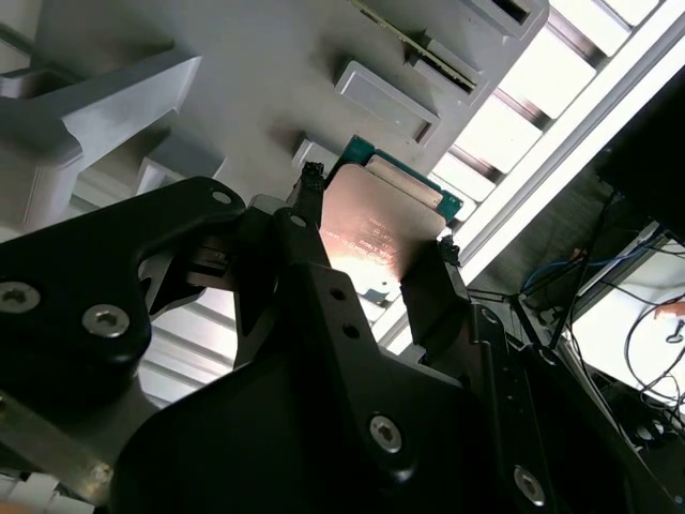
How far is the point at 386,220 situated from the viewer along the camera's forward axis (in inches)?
5.85

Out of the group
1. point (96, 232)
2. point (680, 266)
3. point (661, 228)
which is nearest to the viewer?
point (96, 232)

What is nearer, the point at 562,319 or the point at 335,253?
the point at 335,253

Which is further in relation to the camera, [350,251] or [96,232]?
[350,251]

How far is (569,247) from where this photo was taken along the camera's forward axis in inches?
50.78

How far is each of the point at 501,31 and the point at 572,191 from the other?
1.138 metres

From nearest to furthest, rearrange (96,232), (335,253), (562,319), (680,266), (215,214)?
1. (96,232)
2. (215,214)
3. (335,253)
4. (562,319)
5. (680,266)

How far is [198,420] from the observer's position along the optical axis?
6.0 cm

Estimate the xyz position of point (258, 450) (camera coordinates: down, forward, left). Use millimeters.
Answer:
(28, 61, 12)

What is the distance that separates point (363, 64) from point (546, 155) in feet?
0.406

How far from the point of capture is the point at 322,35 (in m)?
0.216

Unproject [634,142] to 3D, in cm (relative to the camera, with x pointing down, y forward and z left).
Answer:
(-28.7, 107.4, -75.1)

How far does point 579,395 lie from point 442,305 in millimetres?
43

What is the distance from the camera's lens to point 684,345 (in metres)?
1.312

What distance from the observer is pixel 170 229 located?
90 mm

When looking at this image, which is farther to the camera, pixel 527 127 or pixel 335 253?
pixel 527 127

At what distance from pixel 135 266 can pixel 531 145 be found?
0.242 m

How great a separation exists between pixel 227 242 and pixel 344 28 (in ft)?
0.515

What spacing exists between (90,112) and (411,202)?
0.109 metres

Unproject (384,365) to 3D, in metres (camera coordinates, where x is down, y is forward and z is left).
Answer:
(0.020, 0.077, -0.008)

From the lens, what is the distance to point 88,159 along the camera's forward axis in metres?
0.152

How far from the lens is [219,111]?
0.237 meters

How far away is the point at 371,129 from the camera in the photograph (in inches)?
9.45
